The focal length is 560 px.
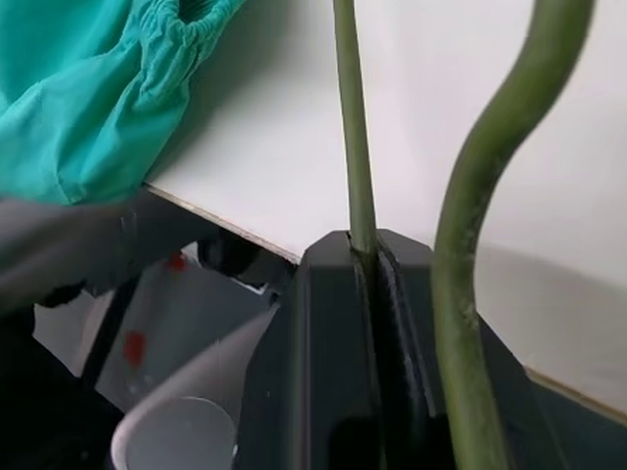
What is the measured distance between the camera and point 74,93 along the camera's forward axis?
16.1 cm

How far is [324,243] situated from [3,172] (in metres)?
0.15

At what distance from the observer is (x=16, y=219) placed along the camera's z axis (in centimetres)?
40.8

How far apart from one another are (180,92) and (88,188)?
4.8cm

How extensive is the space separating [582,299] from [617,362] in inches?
0.50

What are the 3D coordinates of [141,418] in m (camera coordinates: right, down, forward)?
(-0.092, 0.098, 0.304)

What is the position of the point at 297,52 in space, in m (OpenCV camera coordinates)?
(-0.004, -0.050, 0.149)

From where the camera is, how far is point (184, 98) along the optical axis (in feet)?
0.52

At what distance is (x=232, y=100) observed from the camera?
0.526ft

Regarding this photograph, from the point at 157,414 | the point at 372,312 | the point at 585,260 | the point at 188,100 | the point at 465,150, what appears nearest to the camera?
the point at 465,150

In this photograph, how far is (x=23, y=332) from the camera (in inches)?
14.99

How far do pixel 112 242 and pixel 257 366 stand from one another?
43.4 centimetres

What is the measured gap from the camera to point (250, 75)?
15.6 cm

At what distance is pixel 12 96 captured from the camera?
17.6 cm

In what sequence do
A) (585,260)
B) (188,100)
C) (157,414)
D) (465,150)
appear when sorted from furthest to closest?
1. (157,414)
2. (188,100)
3. (585,260)
4. (465,150)

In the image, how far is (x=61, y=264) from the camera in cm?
42.6

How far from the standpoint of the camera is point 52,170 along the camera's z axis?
0.17m

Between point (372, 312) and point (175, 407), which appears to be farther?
point (175, 407)

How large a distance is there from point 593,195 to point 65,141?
146 millimetres

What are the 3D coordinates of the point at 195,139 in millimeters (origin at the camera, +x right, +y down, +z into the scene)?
(-35, -29, 166)

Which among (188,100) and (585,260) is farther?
(188,100)
